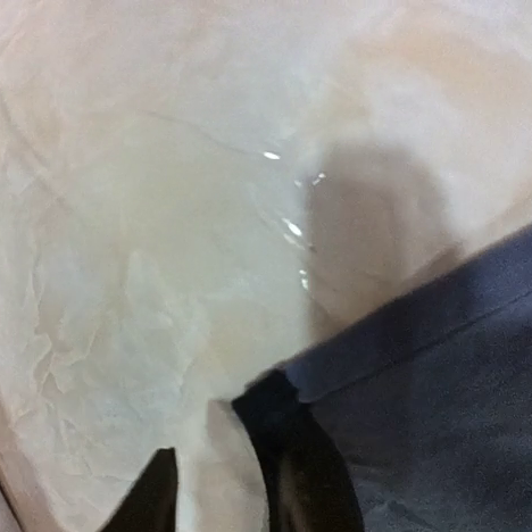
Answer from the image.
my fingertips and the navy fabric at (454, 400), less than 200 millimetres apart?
yes
